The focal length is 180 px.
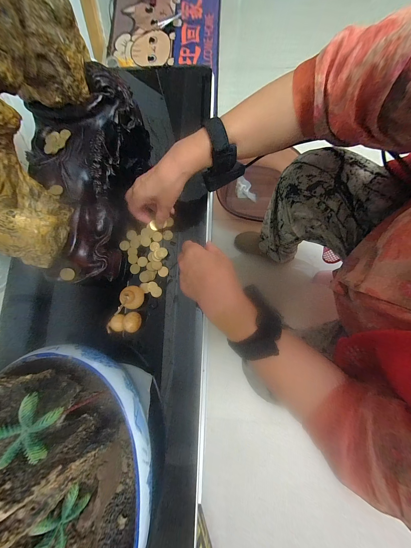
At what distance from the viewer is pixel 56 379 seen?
262 mm

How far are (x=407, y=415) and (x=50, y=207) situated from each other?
48.0cm

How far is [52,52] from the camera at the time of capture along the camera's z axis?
0.841ft

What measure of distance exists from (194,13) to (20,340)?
4.316ft

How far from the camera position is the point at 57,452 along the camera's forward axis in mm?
209

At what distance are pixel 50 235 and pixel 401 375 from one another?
1.430ft

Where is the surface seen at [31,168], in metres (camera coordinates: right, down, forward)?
(-0.297, -0.180, 0.312)

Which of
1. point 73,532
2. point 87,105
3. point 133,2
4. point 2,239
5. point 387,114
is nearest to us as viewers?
point 387,114

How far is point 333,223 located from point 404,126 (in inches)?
7.00

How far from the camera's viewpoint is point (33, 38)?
0.794 ft

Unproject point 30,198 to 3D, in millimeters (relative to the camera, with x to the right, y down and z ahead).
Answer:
(-238, -103, 248)

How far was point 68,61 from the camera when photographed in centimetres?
26.5

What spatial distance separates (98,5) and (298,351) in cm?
155.7

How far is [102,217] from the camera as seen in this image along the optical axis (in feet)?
1.01

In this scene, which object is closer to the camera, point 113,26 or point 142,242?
point 142,242

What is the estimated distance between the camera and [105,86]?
0.32 metres

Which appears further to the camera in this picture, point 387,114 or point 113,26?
point 113,26

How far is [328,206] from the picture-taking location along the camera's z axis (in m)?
0.33

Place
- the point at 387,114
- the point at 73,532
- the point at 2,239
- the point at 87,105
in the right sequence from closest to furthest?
the point at 387,114
the point at 2,239
the point at 73,532
the point at 87,105

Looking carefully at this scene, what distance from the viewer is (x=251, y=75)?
36.38 inches

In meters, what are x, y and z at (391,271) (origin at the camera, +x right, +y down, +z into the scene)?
(0.207, -0.002, 0.203)

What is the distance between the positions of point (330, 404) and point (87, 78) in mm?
586
